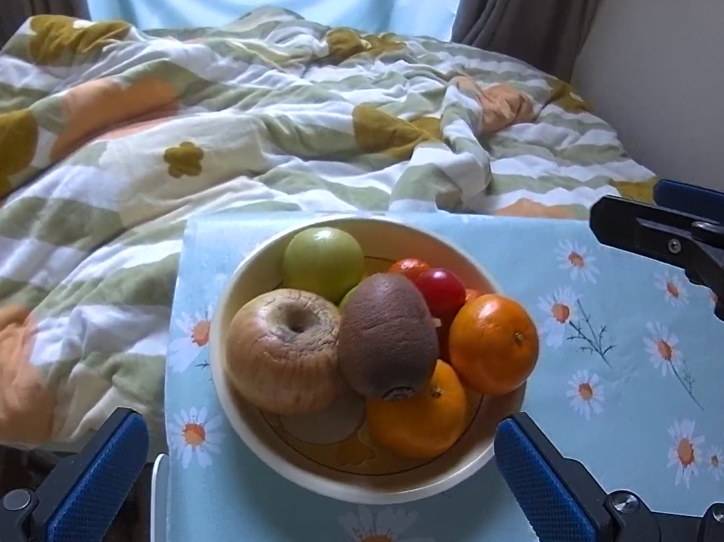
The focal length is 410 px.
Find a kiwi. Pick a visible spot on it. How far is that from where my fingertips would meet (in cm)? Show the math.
Where the fingertips would meet: pixel (322, 403), depth ~ 13.1 cm
Kiwi: pixel (387, 340), depth ~ 18.7 cm
Ahead = object depth - fingertip depth = 18.7 - 13.1 = 5.6 cm
Right of the fingertips ~ 3.0 cm
Down from the fingertips ~ -1.4 cm
Distance = sqrt(ahead**2 + right**2 + down**2) = sqrt(5.6**2 + 3.0**2 + (-1.4)**2) = 6.5 cm
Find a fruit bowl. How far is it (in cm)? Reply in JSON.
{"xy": [327, 452], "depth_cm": 23.3}
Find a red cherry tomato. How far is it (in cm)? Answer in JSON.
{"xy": [443, 292], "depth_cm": 24.8}
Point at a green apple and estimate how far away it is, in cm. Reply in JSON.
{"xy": [324, 258], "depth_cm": 25.7}
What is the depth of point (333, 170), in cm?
67.8
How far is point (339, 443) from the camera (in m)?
0.237
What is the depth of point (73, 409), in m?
0.440
